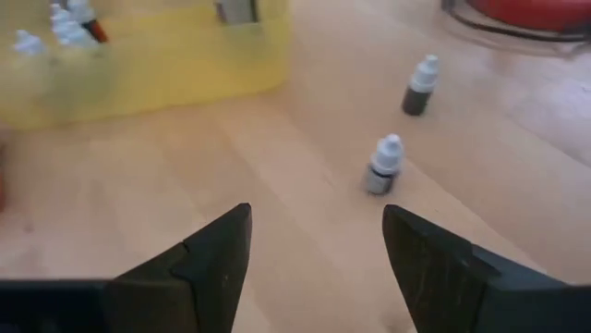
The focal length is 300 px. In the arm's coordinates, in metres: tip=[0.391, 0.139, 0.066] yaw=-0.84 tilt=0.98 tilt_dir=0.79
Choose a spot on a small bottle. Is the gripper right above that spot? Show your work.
Small bottle: at (423, 81)
Where the gripper would land: (324, 274)
Error right in the picture ≈ 0.079 m
Error up in the picture ≈ 0.125 m
Picture right, in the arm's axes = (cos(yaw), sin(yaw)) = (cos(-0.84), sin(-0.84)) = (0.667, -0.745)
Picture up, in the arm's axes = (-sin(yaw), cos(yaw)) = (0.745, 0.667)
Move = error right × picture right + error up × picture up = 0.079 × (0.667, -0.745) + 0.125 × (0.745, 0.667) = (0.146, 0.025) m
New position = tip + move = (0.391, 0.139) + (0.146, 0.025) = (0.537, 0.164) m
Distance to move = √(0.146² + 0.025²) = 0.148 m
Lined up (within 0.02 m)? 0.148 ≥ 0.02, so no
